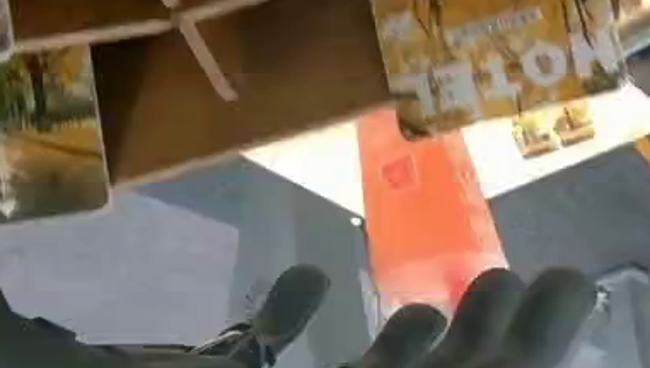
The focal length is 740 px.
Give me the range from the camera to the surface at (338, 154). 49.0 centimetres
In this picture, how far from the camera is the surface at (53, 196)? 20.2 centimetres
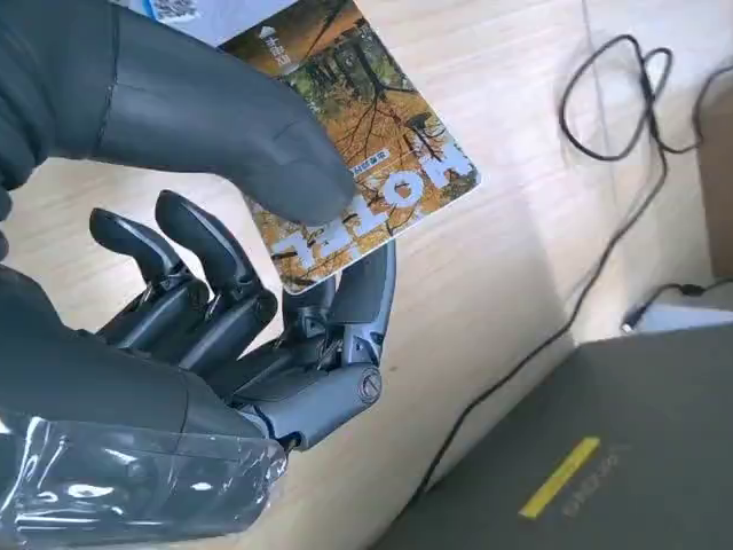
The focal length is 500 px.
Give me the range from the camera to the surface at (512, 293). 43.0 centimetres
In this picture, how far from the camera is the surface at (686, 110)? 59.4 centimetres
